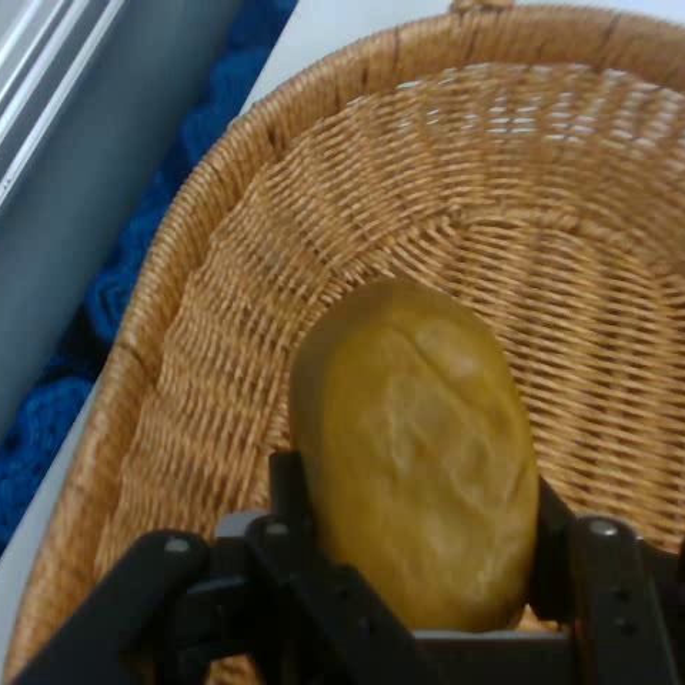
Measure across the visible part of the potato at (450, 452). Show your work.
Real span ~ 4.0 cm
Opposite edges: (308, 489), (528, 432)
Span in pixels = sqrt((528 - 308)**2 + (489 - 432)**2) = 227 px
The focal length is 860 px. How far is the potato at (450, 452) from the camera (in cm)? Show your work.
Distance from the camera = focal length * real span / span in pixels = 860 * 4.0 / 227 = 15.2 cm
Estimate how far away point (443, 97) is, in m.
0.32
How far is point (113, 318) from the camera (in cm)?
67.6
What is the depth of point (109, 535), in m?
0.27
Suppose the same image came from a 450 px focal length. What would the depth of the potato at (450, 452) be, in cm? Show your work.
Distance from the camera = focal length * real span / span in pixels = 450 * 4.0 / 227 = 7.9 cm
